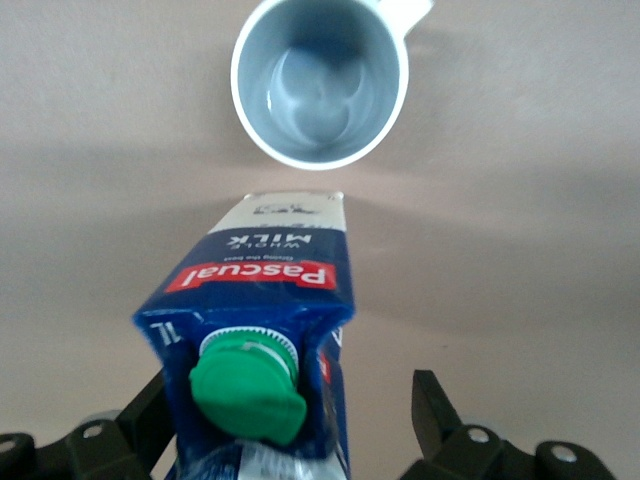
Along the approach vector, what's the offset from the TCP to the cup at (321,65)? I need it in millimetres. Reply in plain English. Along where the gripper points, the separation between its tips and the cup at (321,65) is 111 mm.
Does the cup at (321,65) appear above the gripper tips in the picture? Yes.
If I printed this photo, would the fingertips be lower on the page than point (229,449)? No.
